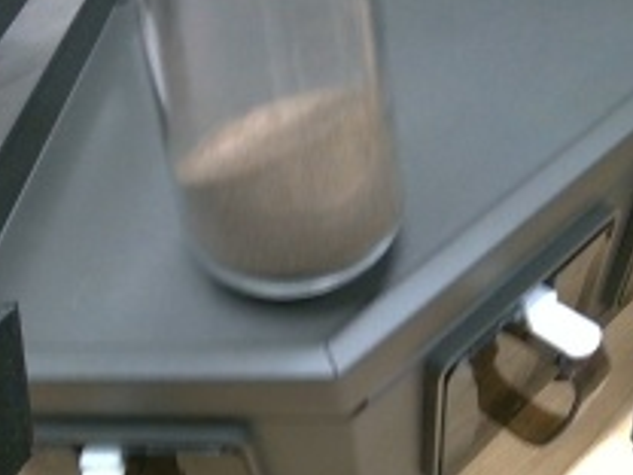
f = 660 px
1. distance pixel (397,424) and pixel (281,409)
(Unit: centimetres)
My estimate is 3.9cm.
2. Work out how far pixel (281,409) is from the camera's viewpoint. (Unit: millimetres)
161mm or so.
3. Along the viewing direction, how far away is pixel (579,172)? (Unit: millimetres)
Estimated at 190mm.
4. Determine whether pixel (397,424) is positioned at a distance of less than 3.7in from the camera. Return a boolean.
False
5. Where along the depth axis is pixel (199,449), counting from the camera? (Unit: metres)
About 0.169m.
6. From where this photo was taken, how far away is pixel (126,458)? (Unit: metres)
It's roughly 0.172m from the lens.
